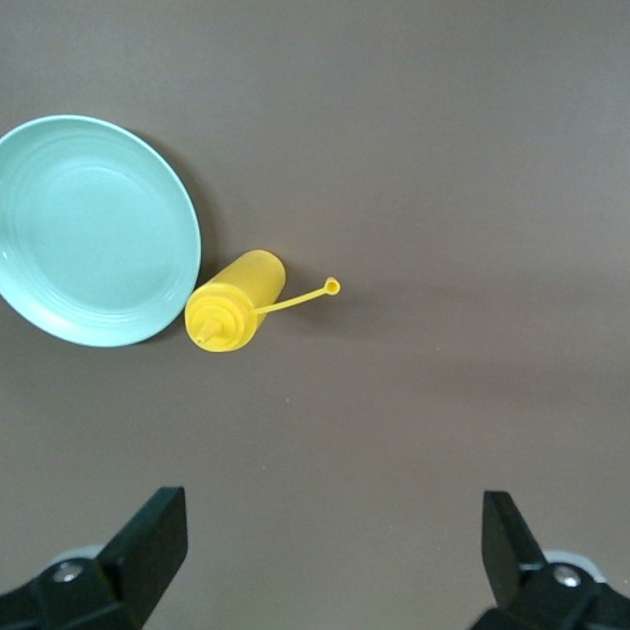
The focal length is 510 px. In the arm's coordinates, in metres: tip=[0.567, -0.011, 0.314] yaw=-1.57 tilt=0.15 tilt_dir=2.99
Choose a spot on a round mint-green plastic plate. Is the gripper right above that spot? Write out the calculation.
Round mint-green plastic plate: pixel (84, 219)
Going straight down, the gripper lands at: (364, 291)
Offset right in the image ≈ -0.250 m
Offset up in the image ≈ 0.068 m
Image right, in the arm's axes = (cos(yaw), sin(yaw)) = (cos(-1.57), sin(-1.57)) = (0.001, -1.000)
Image up, in the arm's axes = (-sin(yaw), cos(yaw)) = (1.000, 0.001)
Move = offset right * image right + offset up * image up = -0.250 * (0.001, -1.000) + 0.068 * (1.000, 0.001) = (0.068, 0.250) m
Goal = tip + move = (0.567, -0.011) + (0.068, 0.250) = (0.635, 0.239) m
Distance to move = sqrt(0.068^2 + 0.250^2) = 0.259 m
Lined up (within 0.02 m)? 0.259 >= 0.02, so no
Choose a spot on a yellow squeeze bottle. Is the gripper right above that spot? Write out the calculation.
Yellow squeeze bottle: pixel (227, 309)
Going straight down, the gripper lands at: (364, 291)
Offset right in the image ≈ -0.083 m
Offset up in the image ≈ 0.021 m (measured parallel to the ground, though from here the point appears below the landing spot)
Image right, in the arm's axes = (cos(yaw), sin(yaw)) = (cos(-1.57), sin(-1.57)) = (0.001, -1.000)
Image up, in the arm's axes = (-sin(yaw), cos(yaw)) = (1.000, 0.001)
Move = offset right * image right + offset up * image up = -0.083 * (0.001, -1.000) + 0.021 * (1.000, 0.001) = (0.021, 0.083) m
Goal = tip + move = (0.567, -0.011) + (0.021, 0.083) = (0.588, 0.072) m
Distance to move = sqrt(0.021^2 + 0.083^2) = 0.086 m
Lined up (within 0.02 m)? 0.086 >= 0.02, so no
